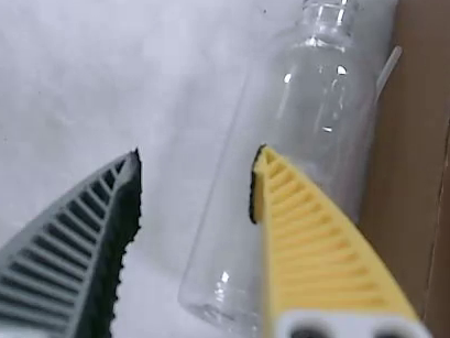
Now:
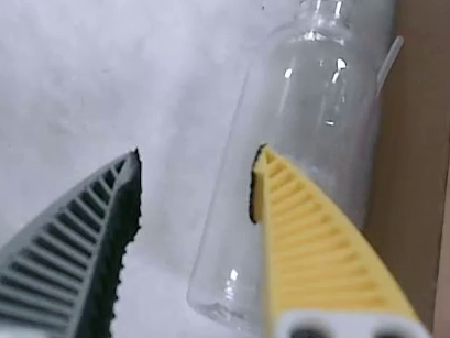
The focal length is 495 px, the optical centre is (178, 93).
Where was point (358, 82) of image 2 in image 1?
[356, 89]
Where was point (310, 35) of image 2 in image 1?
[312, 41]
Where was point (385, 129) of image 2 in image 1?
[381, 137]
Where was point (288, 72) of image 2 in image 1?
[288, 76]
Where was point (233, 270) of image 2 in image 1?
[224, 272]
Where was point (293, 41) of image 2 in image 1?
[294, 46]
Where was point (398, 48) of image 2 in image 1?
[397, 58]
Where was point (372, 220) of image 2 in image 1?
[365, 227]
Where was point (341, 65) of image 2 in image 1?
[341, 72]
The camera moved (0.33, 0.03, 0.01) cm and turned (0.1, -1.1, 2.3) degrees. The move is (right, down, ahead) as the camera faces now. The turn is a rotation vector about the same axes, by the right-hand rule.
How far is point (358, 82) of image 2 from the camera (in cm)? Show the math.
Same point in image 1: (356, 89)
Lens distortion: small
Corrected for the turn = (356, 89) rotated by (-0.1, 1.1, -2.3) degrees = (367, 82)
Parallax in x = 367 - 358 = 9 px, too small to triangulate
Depth: about 18.9 cm
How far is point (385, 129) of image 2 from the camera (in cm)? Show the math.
Same point in image 1: (381, 137)
Lens distortion: small
Corrected for the turn = (381, 137) rotated by (-0.1, 1.1, -2.3) degrees = (394, 130)
Parallax in x = 394 - 385 = 9 px, too small to triangulate
Depth: about 18.2 cm
